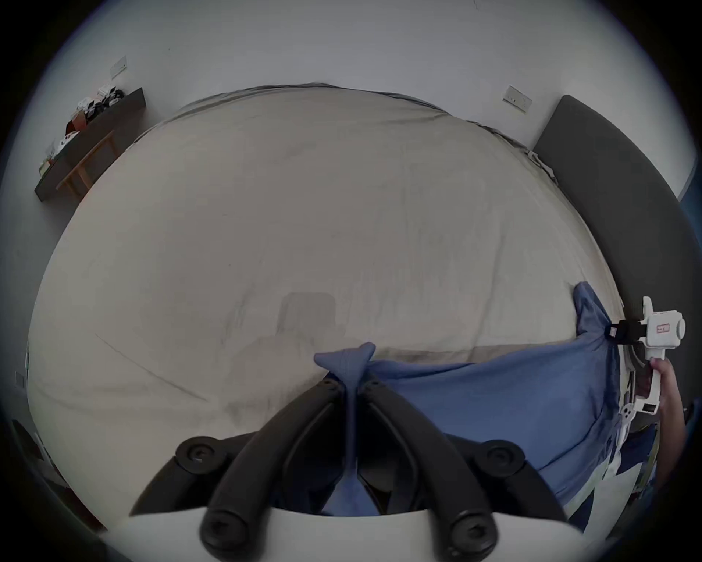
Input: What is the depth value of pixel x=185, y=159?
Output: About 315 millimeters.
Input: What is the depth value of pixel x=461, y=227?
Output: About 290 millimeters.
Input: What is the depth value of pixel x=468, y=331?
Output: About 208 millimeters.
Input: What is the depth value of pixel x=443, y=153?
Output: About 422 millimeters.
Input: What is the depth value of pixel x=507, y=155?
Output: About 573 millimeters.
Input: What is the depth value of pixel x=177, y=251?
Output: About 210 millimeters.
